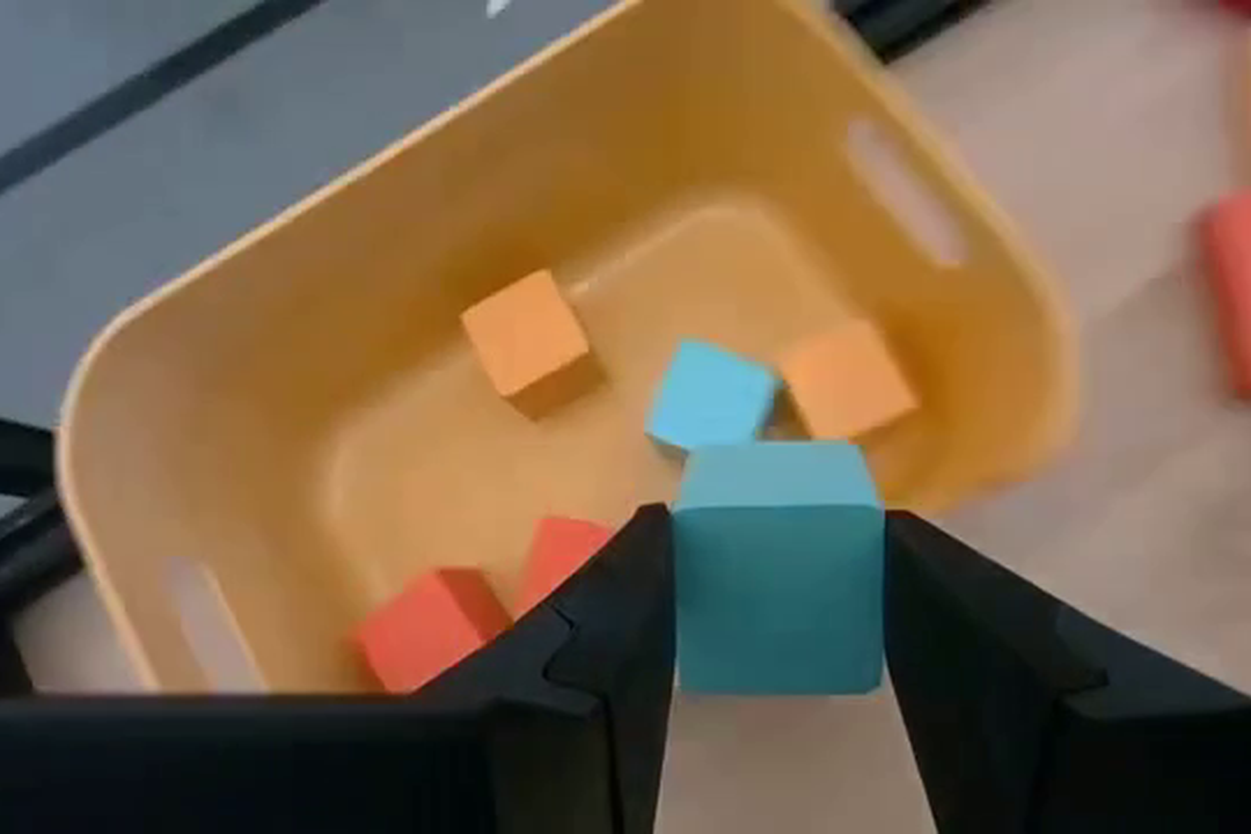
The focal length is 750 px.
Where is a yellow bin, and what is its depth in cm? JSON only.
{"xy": [235, 348], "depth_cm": 19.7}
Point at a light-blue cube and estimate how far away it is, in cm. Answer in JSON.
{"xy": [774, 568], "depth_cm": 10.3}
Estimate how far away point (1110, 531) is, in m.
0.223
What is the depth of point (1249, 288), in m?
0.221
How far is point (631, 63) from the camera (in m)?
0.191
